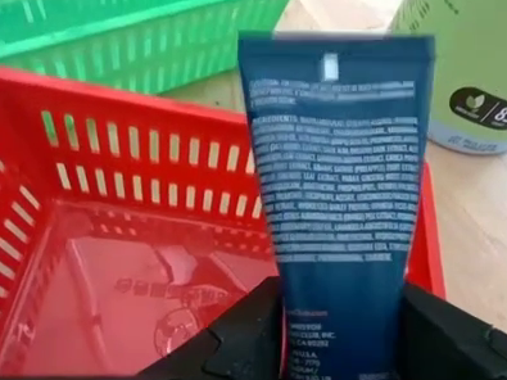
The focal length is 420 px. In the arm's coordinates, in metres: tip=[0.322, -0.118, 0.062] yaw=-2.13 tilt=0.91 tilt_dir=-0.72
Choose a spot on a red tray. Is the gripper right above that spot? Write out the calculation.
Red tray: at (75, 239)
Spot straight below the gripper: (331, 292)
Error right in the picture: about -0.083 m
Error up in the picture: about 0.035 m
Picture right, in the arm's axes = (cos(yaw), sin(yaw)) = (cos(-2.13), sin(-2.13)) = (-0.531, -0.848)
Picture up, in the arm's axes = (-sin(yaw), cos(yaw)) = (0.848, -0.531)
Move = error right * picture right + error up * picture up = -0.083 * (-0.531, -0.848) + 0.035 * (0.848, -0.531) = (0.074, 0.052) m
Goal = tip + move = (0.322, -0.118) + (0.074, 0.052) = (0.396, -0.066) m
Length of the move = sqrt(0.074^2 + 0.052^2) = 0.090 m
Lined up (within 0.02 m)? 0.090 >= 0.02, so no
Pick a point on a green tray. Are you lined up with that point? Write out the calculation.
Green tray: at (143, 40)
Spot straight below the gripper: (331, 292)
Error right in the picture: about -0.066 m
Error up in the picture: about 0.100 m
Picture right, in the arm's axes = (cos(yaw), sin(yaw)) = (cos(-2.13), sin(-2.13)) = (-0.531, -0.848)
Picture up, in the arm's axes = (-sin(yaw), cos(yaw)) = (0.848, -0.531)
Move = error right * picture right + error up * picture up = -0.066 * (-0.531, -0.848) + 0.100 * (0.848, -0.531) = (0.120, 0.003) m
Goal = tip + move = (0.322, -0.118) + (0.120, 0.003) = (0.442, -0.115) m
Length of the move = sqrt(0.120^2 + 0.003^2) = 0.120 m
Lined up (within 0.02 m)? 0.120 >= 0.02, so no
